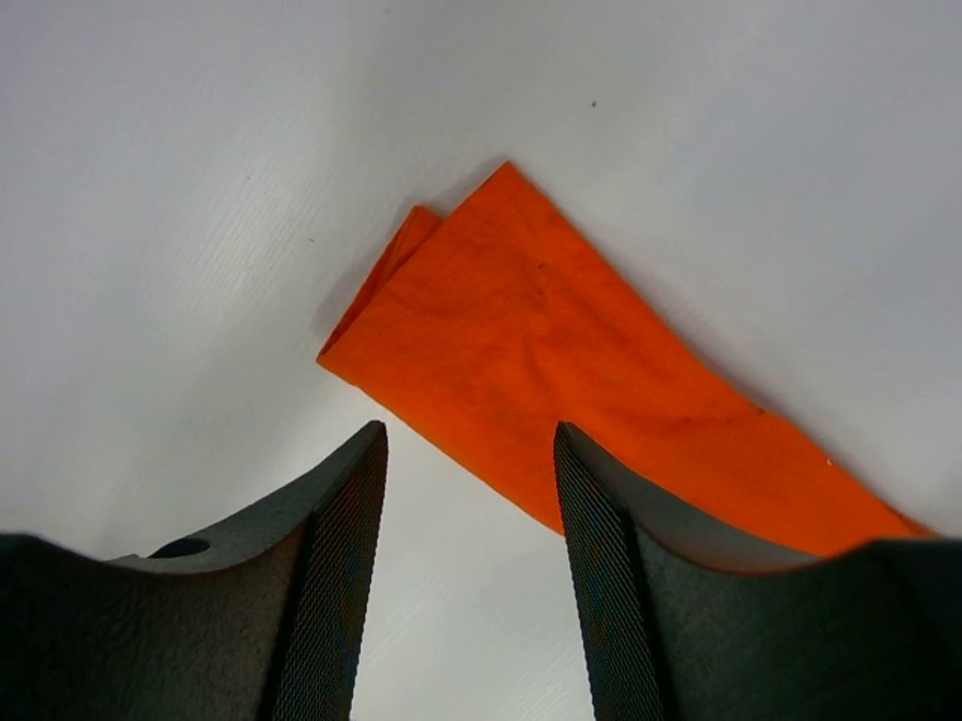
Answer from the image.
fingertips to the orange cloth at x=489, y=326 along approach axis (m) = 0.126
